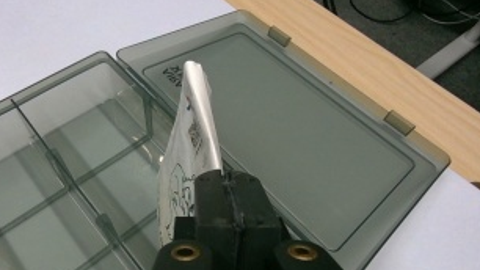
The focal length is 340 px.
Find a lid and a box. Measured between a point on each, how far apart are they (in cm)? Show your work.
Lid: pixel (344, 165), depth: about 22.5 cm
Box: pixel (30, 181), depth: about 21.4 cm
Difference in the image plane: about 20.2 cm
Depth difference = 22.5 - 21.4 = 1.1 cm
Straight-line distance = sqrt(difference in the image plane^2 + depth difference^2) = sqrt(20.2^2 + 1.1^2) = 20.2 cm
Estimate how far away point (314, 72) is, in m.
0.264
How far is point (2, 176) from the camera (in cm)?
21.5
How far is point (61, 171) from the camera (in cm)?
21.5
